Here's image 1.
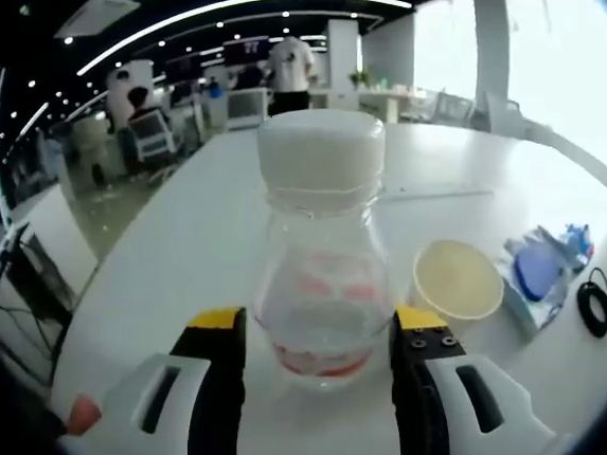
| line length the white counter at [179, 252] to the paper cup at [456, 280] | 12 inches. |
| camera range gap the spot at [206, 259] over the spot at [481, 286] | 6 inches. |
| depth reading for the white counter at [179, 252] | 11 inches. |
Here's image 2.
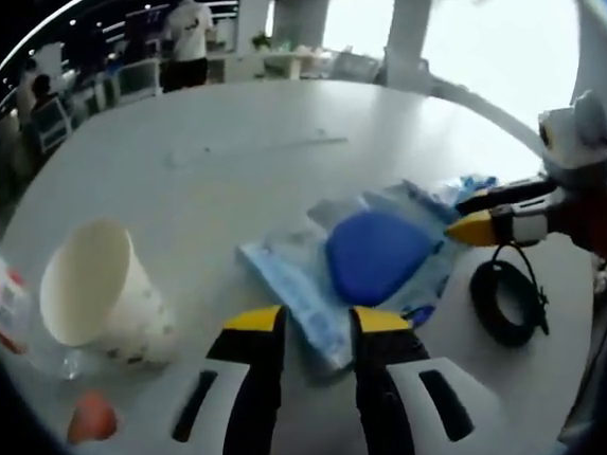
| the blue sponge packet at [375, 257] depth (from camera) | 7 inches. |
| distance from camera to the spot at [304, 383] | 5 inches. |
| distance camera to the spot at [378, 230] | 8 inches. |
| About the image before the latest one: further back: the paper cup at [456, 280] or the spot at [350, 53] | The spot at [350, 53]. |
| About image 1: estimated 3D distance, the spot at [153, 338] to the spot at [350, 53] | 233 inches. |
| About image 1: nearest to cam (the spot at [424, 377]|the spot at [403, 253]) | The spot at [424, 377]. |
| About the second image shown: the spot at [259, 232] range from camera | 8 inches. |
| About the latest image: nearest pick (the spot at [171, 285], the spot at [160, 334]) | The spot at [160, 334]. |
